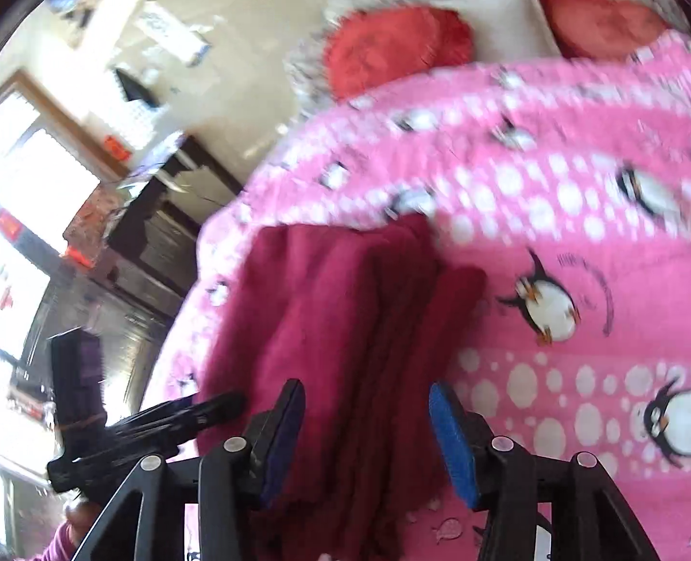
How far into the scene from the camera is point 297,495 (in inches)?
4.60

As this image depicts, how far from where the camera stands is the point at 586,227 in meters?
0.14

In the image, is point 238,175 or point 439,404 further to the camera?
point 238,175

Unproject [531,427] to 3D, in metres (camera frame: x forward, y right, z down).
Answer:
(0.124, 0.101, 0.078)

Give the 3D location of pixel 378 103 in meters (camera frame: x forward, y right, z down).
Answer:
(0.335, 0.039, -0.229)

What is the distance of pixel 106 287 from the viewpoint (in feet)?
5.44

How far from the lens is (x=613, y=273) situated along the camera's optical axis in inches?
4.82

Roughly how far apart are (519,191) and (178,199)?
2425mm

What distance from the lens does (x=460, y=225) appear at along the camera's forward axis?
20.3cm

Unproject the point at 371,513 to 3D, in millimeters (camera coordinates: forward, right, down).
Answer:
(118, 12, 118)

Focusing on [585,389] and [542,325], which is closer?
[585,389]

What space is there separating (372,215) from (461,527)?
0.24 m

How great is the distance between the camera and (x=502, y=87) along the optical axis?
0.24m

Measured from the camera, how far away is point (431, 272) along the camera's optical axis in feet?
0.58

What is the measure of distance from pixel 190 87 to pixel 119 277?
1.35m

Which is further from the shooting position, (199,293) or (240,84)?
(240,84)

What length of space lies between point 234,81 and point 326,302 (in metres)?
1.51

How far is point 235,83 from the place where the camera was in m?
1.18

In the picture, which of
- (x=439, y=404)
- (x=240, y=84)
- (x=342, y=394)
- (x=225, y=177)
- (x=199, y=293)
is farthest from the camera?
(x=225, y=177)

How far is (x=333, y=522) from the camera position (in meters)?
0.11

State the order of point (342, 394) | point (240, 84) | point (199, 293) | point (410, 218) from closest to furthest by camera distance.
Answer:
point (342, 394) < point (410, 218) < point (199, 293) < point (240, 84)

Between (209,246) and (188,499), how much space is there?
51.6cm

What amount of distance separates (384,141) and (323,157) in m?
0.08
